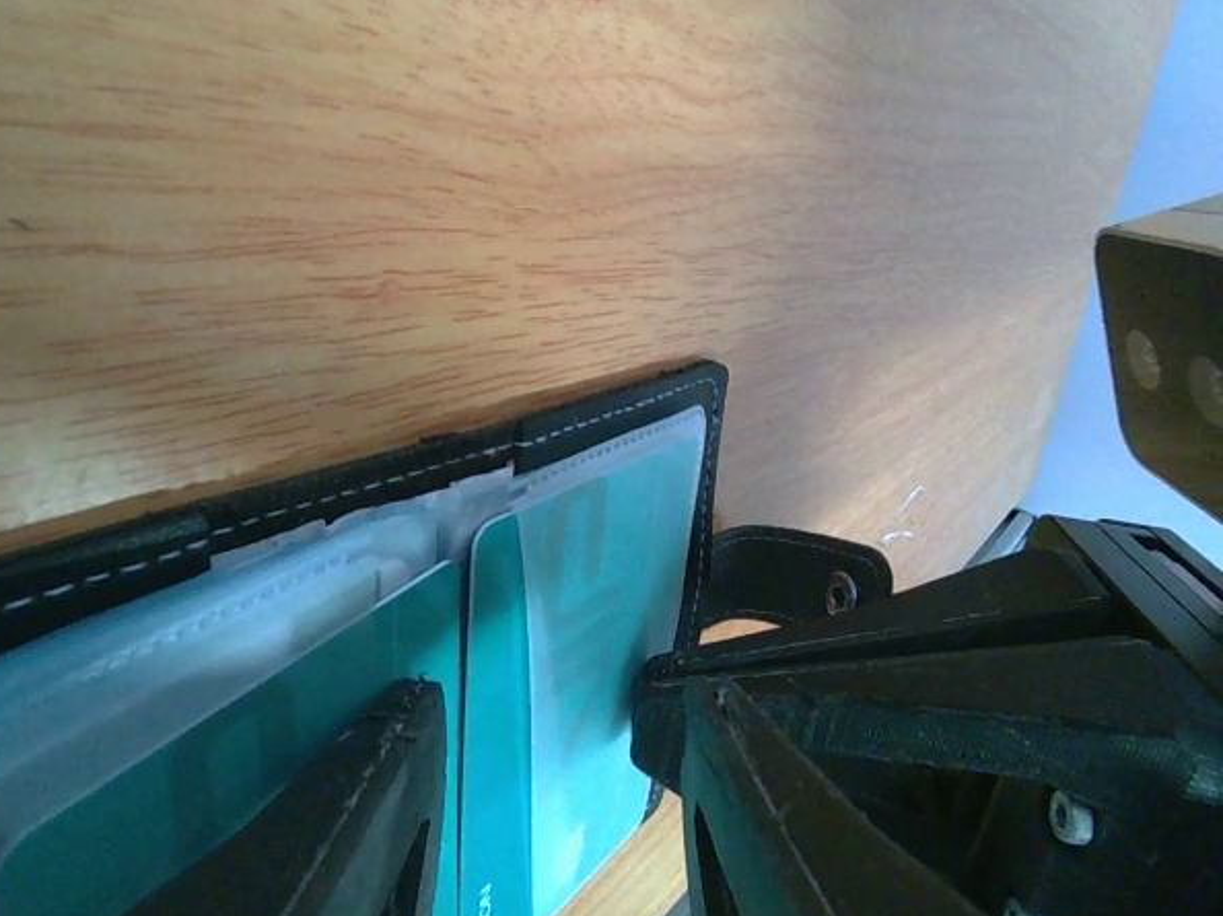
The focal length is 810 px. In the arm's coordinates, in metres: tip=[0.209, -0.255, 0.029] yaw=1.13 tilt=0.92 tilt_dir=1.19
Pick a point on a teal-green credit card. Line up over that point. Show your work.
Teal-green credit card: pixel (196, 789)
Spot straight below the gripper: (467, 669)
Error right in the image ≈ -0.036 m
Error up in the image ≈ 0.008 m (measured parallel to the ground, though from here the point appears below the landing spot)
Image right, in the arm's axes = (cos(yaw), sin(yaw)) = (cos(1.13), sin(1.13)) = (0.427, 0.904)
Image up, in the arm's axes = (-sin(yaw), cos(yaw)) = (-0.904, 0.427)
Move = error right · image right + error up · image up = -0.036 · (0.427, 0.904) + 0.008 · (-0.904, 0.427) = (-0.023, -0.029) m
Target = tip + move = (0.209, -0.255) + (-0.023, -0.029) = (0.186, -0.284) m
Distance to move = √((-0.023)² + (-0.029)²) = 0.037 m
Lined up before the move (within 0.02 m)? 0.037 ≥ 0.02, so no
